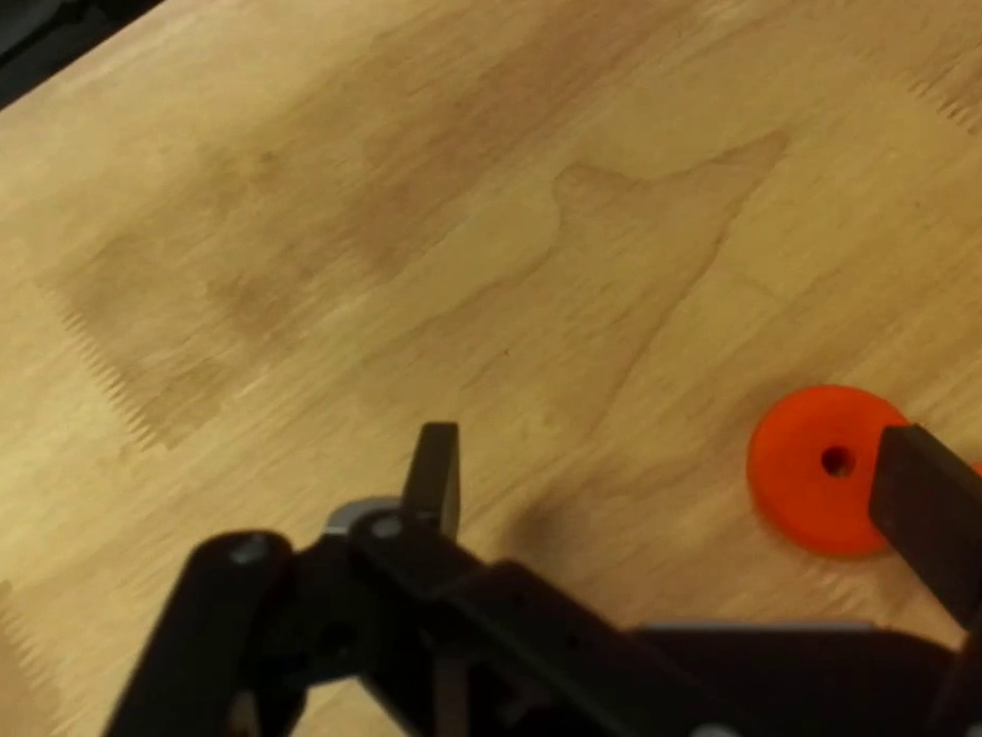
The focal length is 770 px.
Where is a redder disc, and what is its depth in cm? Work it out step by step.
Pixel: (817, 433)
Edges: (810, 548), (835, 386)
Span in the image = √((835 - 810)² + (548 - 386)²) = 164 px
Real span ≈ 3.7 cm
Distance = focal length · real span / span in the image = 770 · 3.7 / 164 = 17.4 cm
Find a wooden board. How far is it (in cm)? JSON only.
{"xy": [564, 212], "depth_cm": 21.1}
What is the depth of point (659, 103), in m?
0.22
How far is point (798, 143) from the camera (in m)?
0.21
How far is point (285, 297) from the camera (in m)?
0.21
